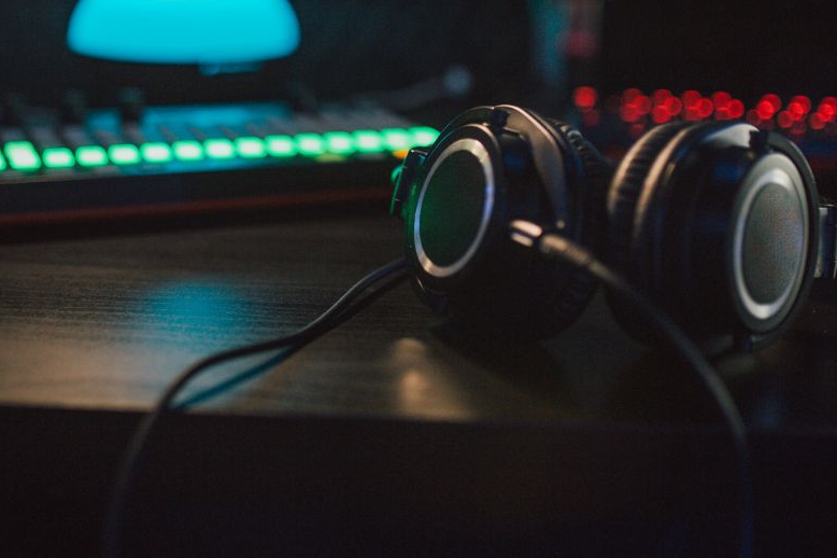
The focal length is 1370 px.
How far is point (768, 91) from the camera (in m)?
0.96
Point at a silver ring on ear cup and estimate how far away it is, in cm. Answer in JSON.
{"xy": [485, 208], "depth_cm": 57.1}
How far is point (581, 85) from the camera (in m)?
0.98
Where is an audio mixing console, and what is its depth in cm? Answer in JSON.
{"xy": [130, 159], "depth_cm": 79.9}
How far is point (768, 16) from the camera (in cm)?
97.2
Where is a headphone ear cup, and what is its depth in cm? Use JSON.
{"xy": [627, 215], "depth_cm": 56.4}
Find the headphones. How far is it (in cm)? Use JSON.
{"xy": [630, 214], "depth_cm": 56.3}
